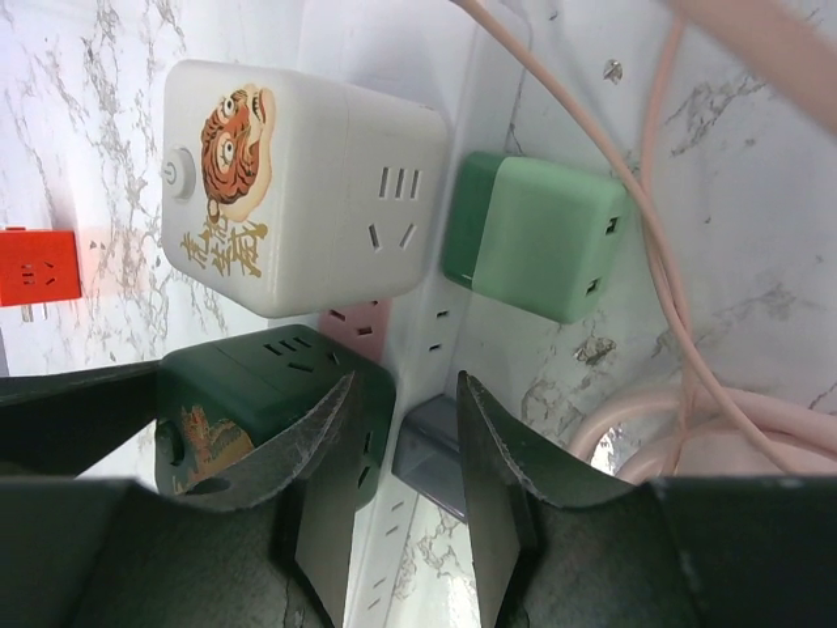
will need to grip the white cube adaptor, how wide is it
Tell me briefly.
It measures about 7.4 cm.

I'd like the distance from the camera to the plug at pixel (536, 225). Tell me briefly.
13.9 cm, roughly.

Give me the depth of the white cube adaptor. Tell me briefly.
Maybe 11.3 cm.

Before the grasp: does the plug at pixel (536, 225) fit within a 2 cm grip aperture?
No.

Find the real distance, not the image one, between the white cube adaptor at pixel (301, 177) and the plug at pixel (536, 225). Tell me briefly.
Looks like 6.4 cm.

